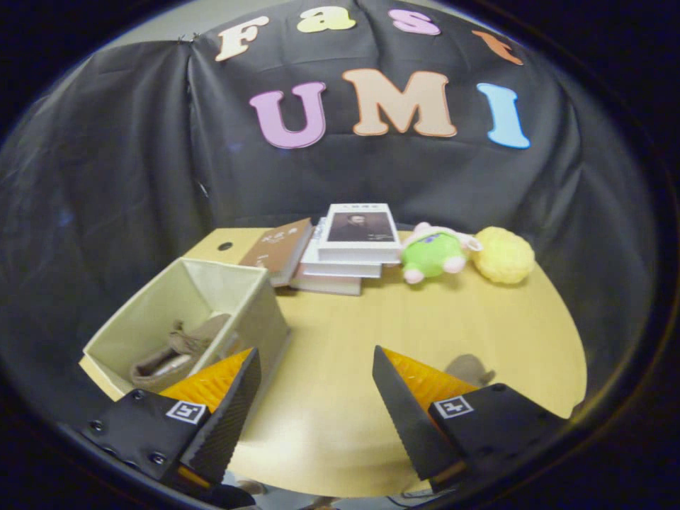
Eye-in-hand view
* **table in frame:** Yes.
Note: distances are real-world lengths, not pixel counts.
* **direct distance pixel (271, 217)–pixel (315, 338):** 76 centimeters.
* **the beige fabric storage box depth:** 27 centimeters.
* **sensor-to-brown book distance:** 52 centimeters.
